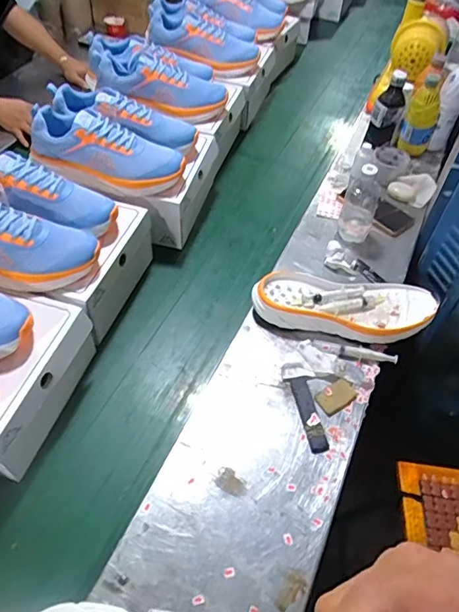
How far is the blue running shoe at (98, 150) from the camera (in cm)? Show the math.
Edges: (33, 114), (177, 182)
Real size parallel to the image plane ≈ 30.0 cm
Apparent size = √((177 − 33)² + (182 − 114)²) = 159 px
Focal length ≈ 470 px
Depth = focal length × real size / apparent size = 470 × 30.0 / 159 = 88.7 cm
